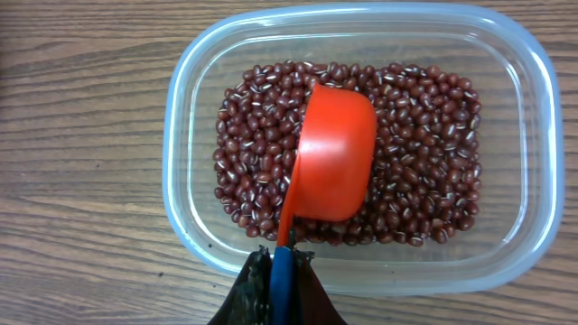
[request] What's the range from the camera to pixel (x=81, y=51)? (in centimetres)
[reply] 22.0
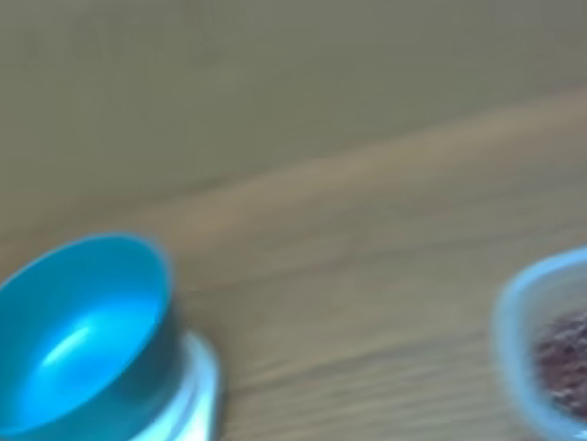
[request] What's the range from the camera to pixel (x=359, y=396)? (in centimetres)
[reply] 42.7
